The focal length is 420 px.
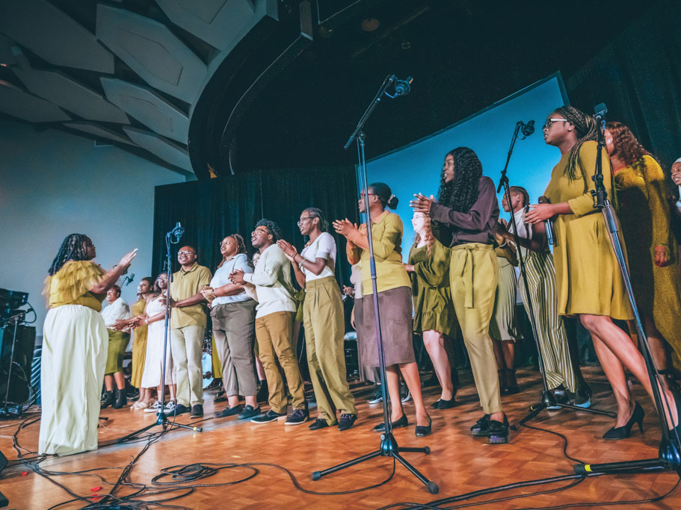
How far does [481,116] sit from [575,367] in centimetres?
440

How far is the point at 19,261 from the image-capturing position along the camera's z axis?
27.6 ft

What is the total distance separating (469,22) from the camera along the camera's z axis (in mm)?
4746

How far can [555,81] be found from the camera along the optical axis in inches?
207

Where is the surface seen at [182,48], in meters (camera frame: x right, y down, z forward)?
(-2.22, -2.92, 6.04)

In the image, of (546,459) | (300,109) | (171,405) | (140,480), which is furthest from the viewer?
(300,109)

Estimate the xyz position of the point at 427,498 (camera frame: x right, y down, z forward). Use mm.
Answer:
(311, 859, 1463)

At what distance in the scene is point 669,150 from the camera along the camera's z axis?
4092mm

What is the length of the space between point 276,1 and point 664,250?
456 centimetres

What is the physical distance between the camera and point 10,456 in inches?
120

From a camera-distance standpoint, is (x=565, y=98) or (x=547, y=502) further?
(x=565, y=98)

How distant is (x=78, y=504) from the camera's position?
6.09ft

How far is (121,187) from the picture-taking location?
911 cm

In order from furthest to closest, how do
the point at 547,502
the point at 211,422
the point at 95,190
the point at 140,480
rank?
the point at 95,190 → the point at 211,422 → the point at 140,480 → the point at 547,502

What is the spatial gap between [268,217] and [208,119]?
2322 mm

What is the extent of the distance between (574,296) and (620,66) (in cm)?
403

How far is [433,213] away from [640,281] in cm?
113

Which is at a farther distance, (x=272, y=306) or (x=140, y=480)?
(x=272, y=306)

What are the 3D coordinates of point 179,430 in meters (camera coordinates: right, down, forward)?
(-1.37, 1.50, 3.65)

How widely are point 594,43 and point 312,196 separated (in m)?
5.33

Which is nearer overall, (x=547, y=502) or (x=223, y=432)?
(x=547, y=502)

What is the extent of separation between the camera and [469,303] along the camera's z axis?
227cm

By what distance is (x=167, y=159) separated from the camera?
903 centimetres
